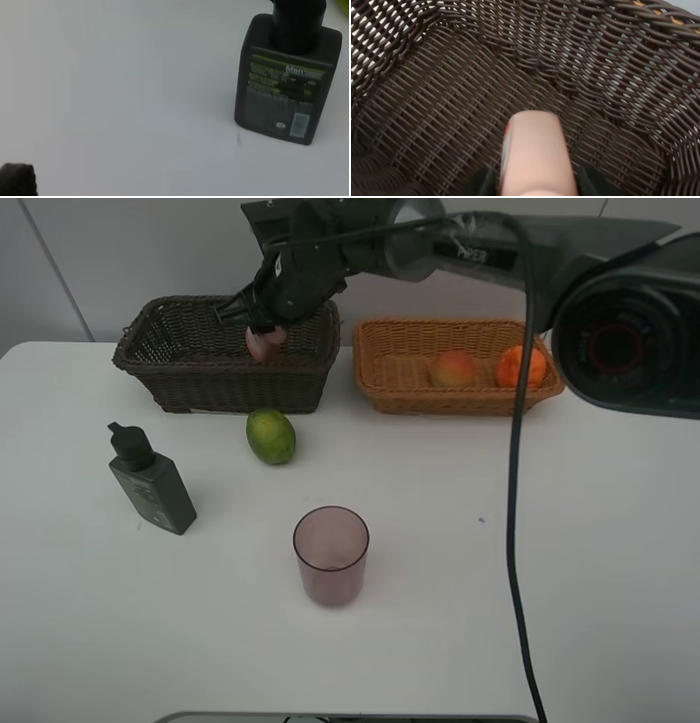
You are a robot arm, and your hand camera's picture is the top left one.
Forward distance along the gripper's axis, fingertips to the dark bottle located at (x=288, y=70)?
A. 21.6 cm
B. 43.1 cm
A. 21.6 cm

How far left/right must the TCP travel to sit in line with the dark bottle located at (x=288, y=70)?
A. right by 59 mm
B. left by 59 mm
A. right by 59 mm

